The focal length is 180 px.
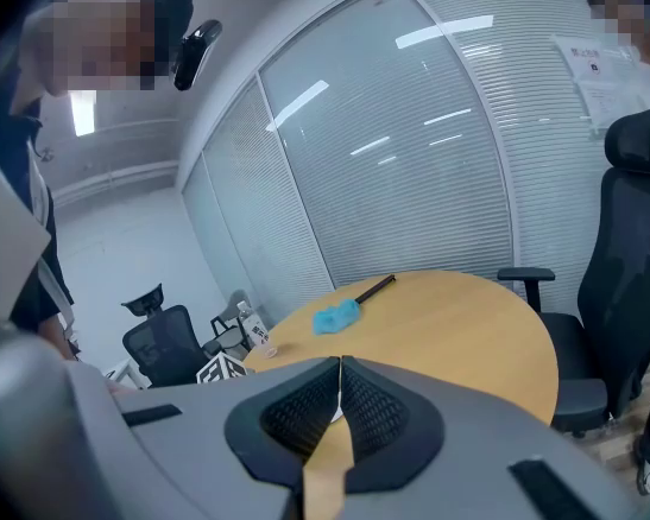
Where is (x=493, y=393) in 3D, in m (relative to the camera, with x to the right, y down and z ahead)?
(0.300, 0.241, 0.191)

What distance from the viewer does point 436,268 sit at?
796 millimetres

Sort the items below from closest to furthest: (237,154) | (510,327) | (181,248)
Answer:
(510,327) < (237,154) < (181,248)

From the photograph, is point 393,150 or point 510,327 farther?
point 393,150

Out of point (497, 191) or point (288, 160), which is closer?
point (497, 191)

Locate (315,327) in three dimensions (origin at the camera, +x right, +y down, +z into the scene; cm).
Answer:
(-3.9, 25.4, 65.8)

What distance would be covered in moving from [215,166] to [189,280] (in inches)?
65.95

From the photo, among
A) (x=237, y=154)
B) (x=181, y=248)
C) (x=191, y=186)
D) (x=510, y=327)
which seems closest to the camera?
(x=510, y=327)

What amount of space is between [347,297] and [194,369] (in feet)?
3.896

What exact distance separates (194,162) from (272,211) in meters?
1.525

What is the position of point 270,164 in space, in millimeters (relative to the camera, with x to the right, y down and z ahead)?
(-391, -671, 1185)

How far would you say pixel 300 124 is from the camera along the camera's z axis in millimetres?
952

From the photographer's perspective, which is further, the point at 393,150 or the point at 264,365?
the point at 393,150

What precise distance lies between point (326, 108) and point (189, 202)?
7.768ft

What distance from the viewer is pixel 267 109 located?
103.7 centimetres

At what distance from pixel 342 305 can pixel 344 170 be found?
2.290ft

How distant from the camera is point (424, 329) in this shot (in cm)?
44.2

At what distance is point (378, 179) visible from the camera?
826 millimetres

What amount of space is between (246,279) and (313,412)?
6.737 feet

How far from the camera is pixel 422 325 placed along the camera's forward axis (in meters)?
0.461

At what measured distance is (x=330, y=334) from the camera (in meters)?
0.609

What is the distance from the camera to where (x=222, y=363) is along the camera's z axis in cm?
24.6

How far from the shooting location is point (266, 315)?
197.3 cm
